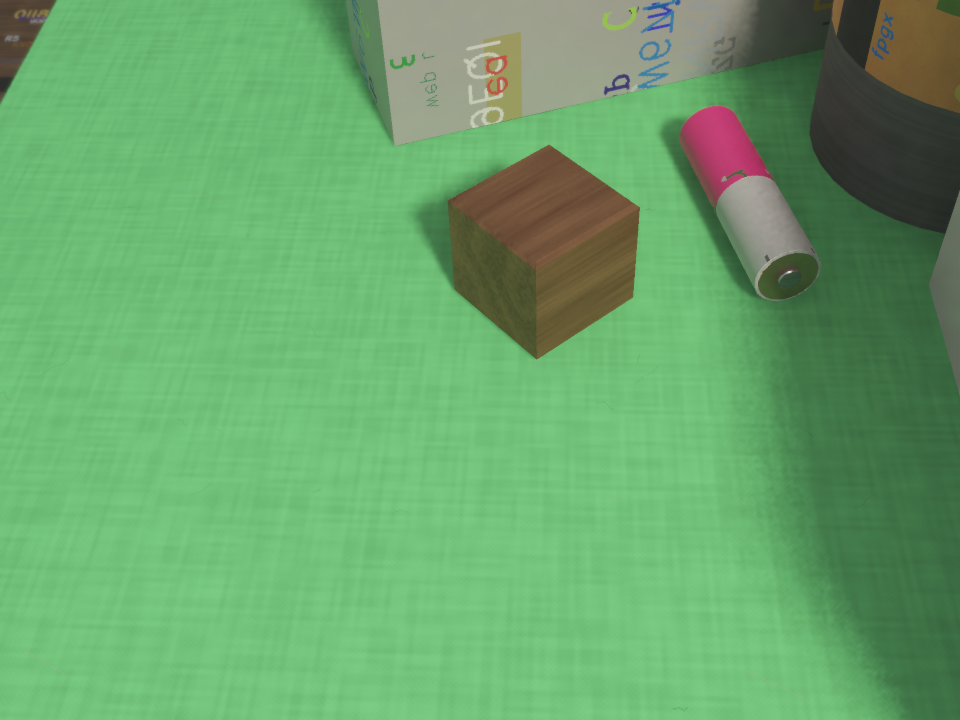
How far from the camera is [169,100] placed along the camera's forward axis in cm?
39.5

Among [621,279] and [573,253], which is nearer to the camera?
[573,253]

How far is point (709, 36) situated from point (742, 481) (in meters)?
0.165

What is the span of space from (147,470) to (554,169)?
0.418ft

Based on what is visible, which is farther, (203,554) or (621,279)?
(621,279)

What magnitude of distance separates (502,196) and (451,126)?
0.262 feet

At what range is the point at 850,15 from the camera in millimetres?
322

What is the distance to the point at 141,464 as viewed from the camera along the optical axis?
11.52 inches

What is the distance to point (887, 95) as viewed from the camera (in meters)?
0.319

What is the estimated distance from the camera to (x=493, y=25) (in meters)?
0.352

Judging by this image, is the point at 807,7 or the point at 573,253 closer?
the point at 573,253

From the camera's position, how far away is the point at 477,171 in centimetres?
36.3

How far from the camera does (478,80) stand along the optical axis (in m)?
0.364

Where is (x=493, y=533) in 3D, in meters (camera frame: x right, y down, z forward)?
(0.003, 0.040, 0.275)

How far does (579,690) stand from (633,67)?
21.0 cm

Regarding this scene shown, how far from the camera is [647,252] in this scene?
336 mm

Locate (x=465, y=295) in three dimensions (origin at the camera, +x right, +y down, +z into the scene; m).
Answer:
(-0.004, -0.018, 0.324)
